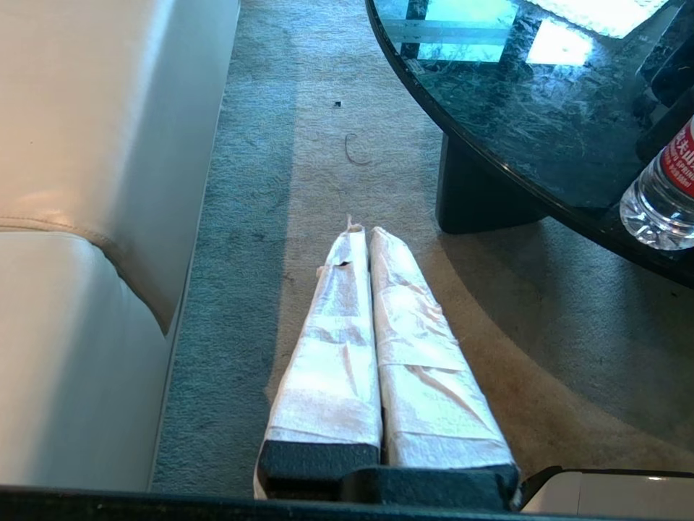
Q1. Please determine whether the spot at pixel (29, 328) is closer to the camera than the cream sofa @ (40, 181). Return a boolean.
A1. true

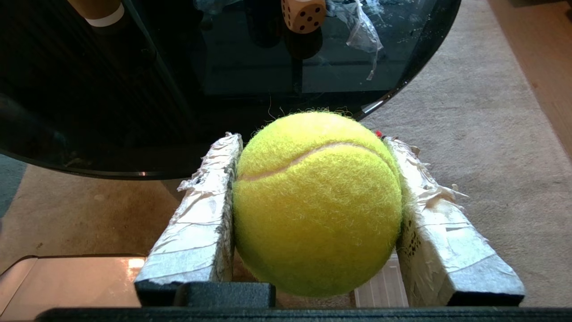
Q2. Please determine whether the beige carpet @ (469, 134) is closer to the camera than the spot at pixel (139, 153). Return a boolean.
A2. false

